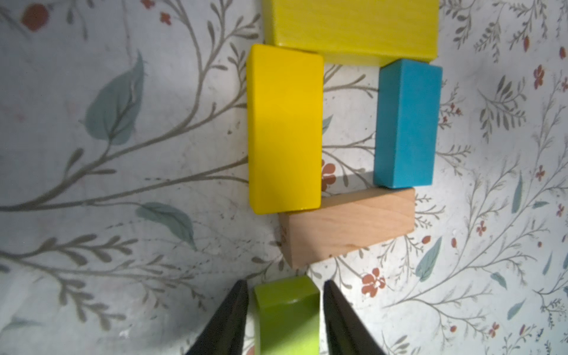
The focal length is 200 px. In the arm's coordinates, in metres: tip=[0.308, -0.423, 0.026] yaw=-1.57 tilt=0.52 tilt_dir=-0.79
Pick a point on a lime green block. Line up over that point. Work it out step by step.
Lime green block: at (287, 317)
Going straight down, the gripper lands at: (284, 289)
Error right in the image ≈ -0.002 m
Error up in the image ≈ -0.007 m
Image right, in the arm's axes = (cos(yaw), sin(yaw)) = (cos(-1.57), sin(-1.57)) = (0.001, -1.000)
Image up, in the arm's axes = (-sin(yaw), cos(yaw)) = (1.000, 0.001)
Move = error right · image right + error up · image up = -0.002 · (0.001, -1.000) + (-0.007) · (1.000, 0.001) = (-0.007, 0.002) m
Target = tip + move = (0.308, -0.423) + (-0.007, 0.002) = (0.301, -0.421) m
Distance to move = √((-0.007)² + 0.002²) = 0.007 m
Lined up to begin with (within 0.02 m)? 0.007 < 0.02, so yes
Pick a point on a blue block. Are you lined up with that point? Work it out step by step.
Blue block: at (409, 79)
Going straight down, the gripper lands at: (284, 289)
Error right in the image ≈ 0.063 m
Error up in the image ≈ 0.094 m
Image right, in the arm's axes = (cos(yaw), sin(yaw)) = (cos(-1.57), sin(-1.57)) = (0.001, -1.000)
Image up, in the arm's axes = (-sin(yaw), cos(yaw)) = (1.000, 0.001)
Move = error right · image right + error up · image up = 0.063 · (0.001, -1.000) + 0.094 · (1.000, 0.001) = (0.094, -0.063) m
Target = tip + move = (0.308, -0.423) + (0.094, -0.063) = (0.402, -0.486) m
Distance to move = √(0.094² + (-0.063)²) = 0.113 m
Lined up (within 0.02 m)? 0.113 ≥ 0.02, so no
